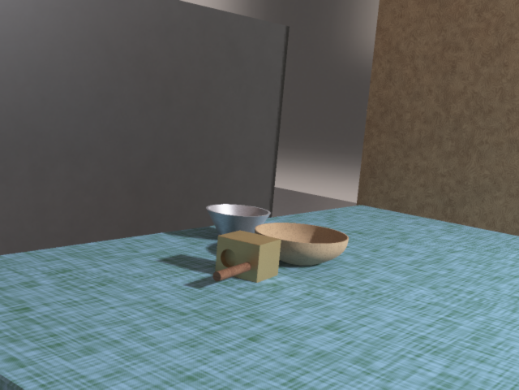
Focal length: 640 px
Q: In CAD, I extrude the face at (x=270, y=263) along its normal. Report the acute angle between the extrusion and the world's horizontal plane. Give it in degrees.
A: 0°
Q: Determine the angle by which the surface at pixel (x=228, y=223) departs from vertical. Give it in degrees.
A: 30°
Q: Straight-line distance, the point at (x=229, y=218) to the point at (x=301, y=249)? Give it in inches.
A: 6 inches
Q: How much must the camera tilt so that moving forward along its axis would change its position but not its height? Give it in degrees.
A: 9°
